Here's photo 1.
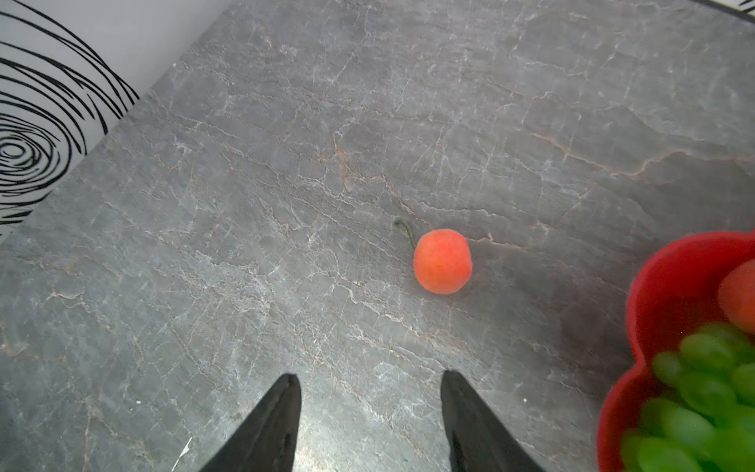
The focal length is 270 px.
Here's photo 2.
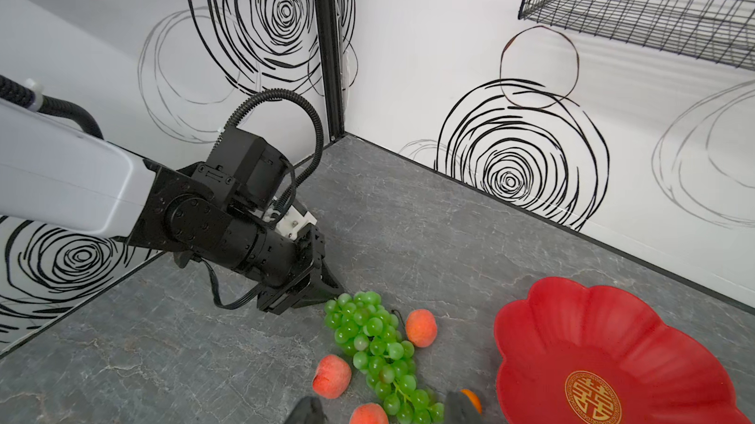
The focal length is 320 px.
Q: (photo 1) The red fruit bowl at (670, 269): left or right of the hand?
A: For the red fruit bowl at (670, 269), it's right.
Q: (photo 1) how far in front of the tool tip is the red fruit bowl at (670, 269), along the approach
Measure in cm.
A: About 5.8 cm, forward only.
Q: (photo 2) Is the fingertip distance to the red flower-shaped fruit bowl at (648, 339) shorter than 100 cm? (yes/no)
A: Yes
